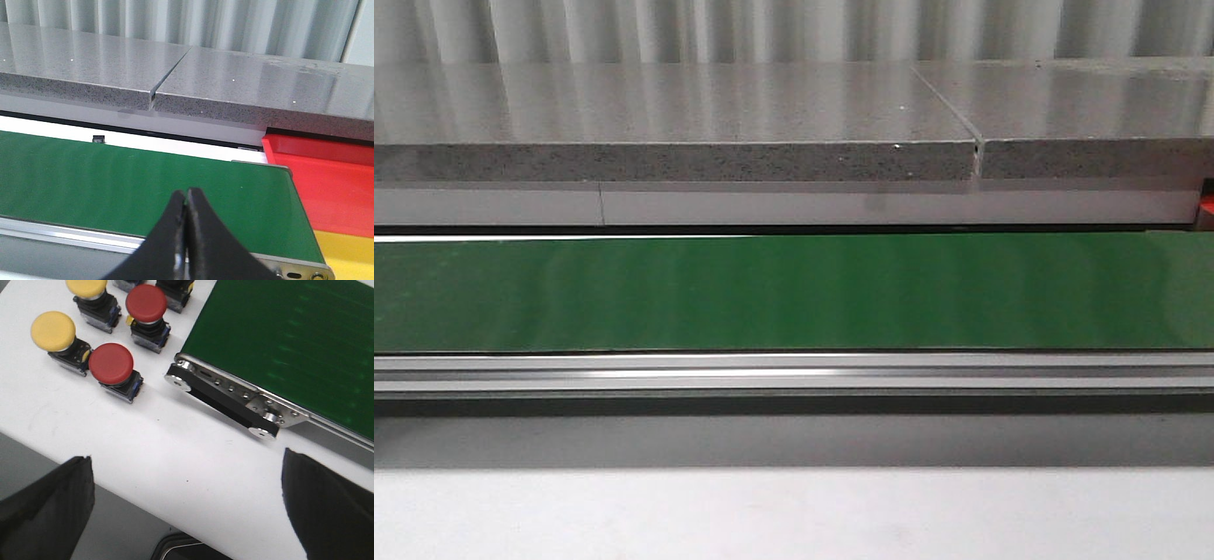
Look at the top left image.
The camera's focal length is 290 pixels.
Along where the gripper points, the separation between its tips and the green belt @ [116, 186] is 17.1 centimetres.
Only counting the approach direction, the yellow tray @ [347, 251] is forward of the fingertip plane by 16.4 centimetres.
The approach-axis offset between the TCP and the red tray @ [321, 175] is 34.0 centimetres.
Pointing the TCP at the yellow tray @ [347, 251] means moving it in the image down.
